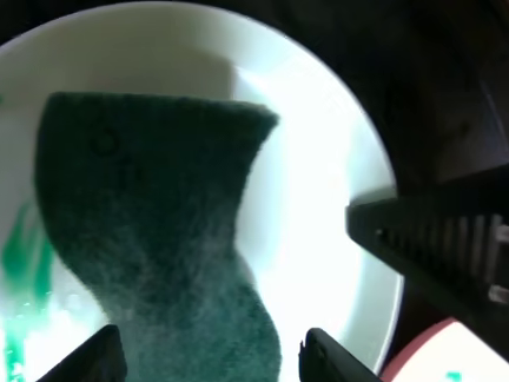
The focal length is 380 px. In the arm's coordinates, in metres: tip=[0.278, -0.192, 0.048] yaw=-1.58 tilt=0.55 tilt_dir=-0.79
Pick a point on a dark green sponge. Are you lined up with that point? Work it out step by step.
Dark green sponge: at (152, 237)
Going straight down, the gripper lands at: (150, 290)
Gap right in the image ~ 0.001 m
Gap up in the image ~ 0.021 m
Image right, in the arm's axes = (cos(yaw), sin(yaw)) = (cos(-1.58), sin(-1.58)) = (-0.009, -1.000)
Image up, in the arm's axes = (-sin(yaw), cos(yaw)) = (1.000, -0.009)
Move = gap right * image right + gap up * image up = 0.001 * (-0.009, -1.000) + 0.021 * (1.000, -0.009) = (0.021, -0.001) m
Target = tip + move = (0.278, -0.192) + (0.021, -0.001) = (0.299, -0.193) m
Length of the move = sqrt(0.021**2 + (-0.001)**2) = 0.021 m
Lined up (within 0.02 m)? 0.021 >= 0.02, so no
